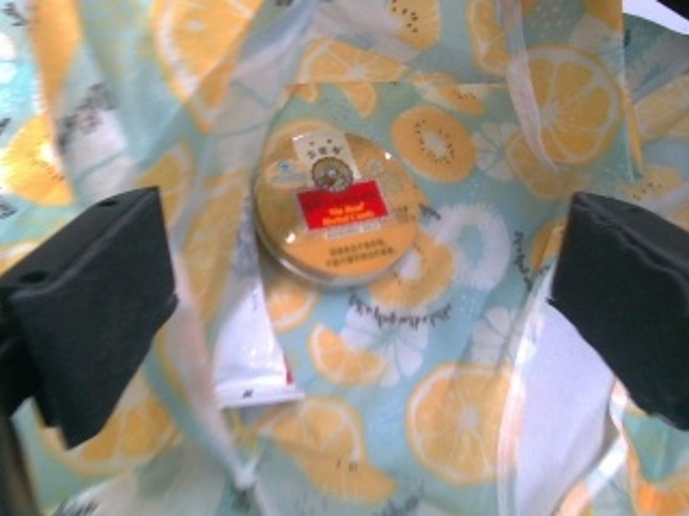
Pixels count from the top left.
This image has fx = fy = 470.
Give me the depth of the spot at (74, 56). Tell me briefly. -> Close to 0.103 m.
Determine the distance from the spot at (427, 491) to the spot at (591, 216). Tell me briefly. -> Just about 0.132 m.
Camera distance of the spot at (375, 319)? Tell me briefly. -> Maybe 0.202 m.
Are the camera and the spot at (653, 459) less than 0.45 m apart? -> Yes.
If you stretched a string from the spot at (375, 319) straight to the spot at (653, 459), how long would it be? Tell me briefly. -> Just about 0.137 m.
